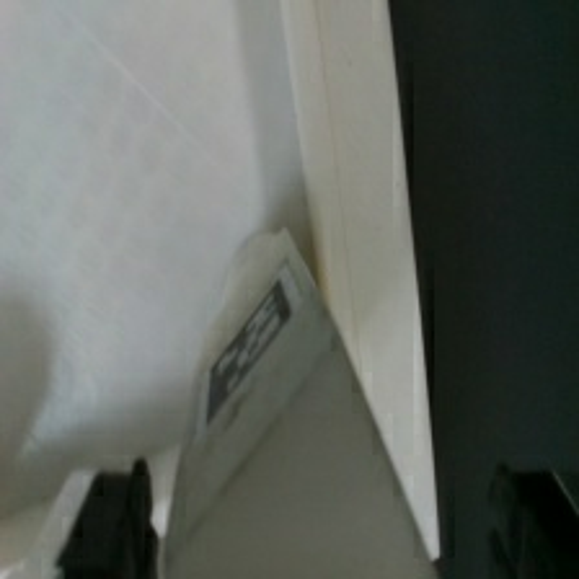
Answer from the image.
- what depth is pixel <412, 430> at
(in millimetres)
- Approximately 132 mm.
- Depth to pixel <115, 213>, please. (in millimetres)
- The camera is 139 mm from pixel <115, 213>.
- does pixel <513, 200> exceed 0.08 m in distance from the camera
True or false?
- True
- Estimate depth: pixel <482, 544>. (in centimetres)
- 17.2 cm from the camera.
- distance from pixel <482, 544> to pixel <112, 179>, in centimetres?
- 16.5 cm
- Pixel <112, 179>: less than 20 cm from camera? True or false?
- True
